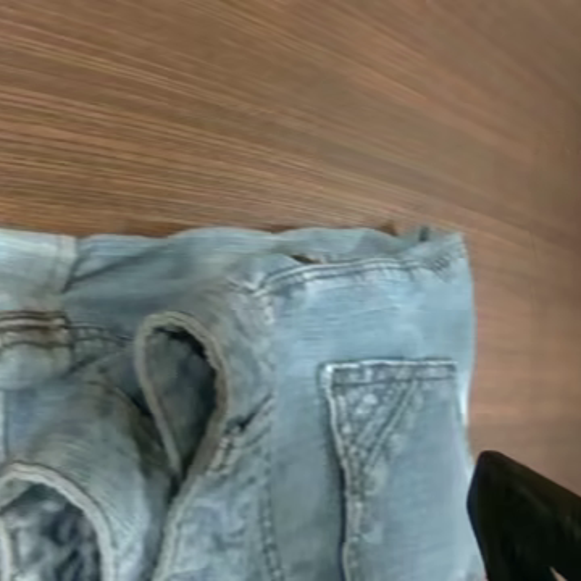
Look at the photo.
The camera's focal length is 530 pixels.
Operator: what's the side-to-side gap from the fingers to the denim
Report lengths in cm. Reply in plain English.
Robot: Measured sideways from the fingers, the position of the denim is 1.0 cm left.
Operator: How much more must the gripper move forward for its fingers to be level with the denim? Report lengths in cm. Reply in plain English.
Robot: The forward distance from the fingertips along the gripper's pointing direction to the denim is 5.7 cm.
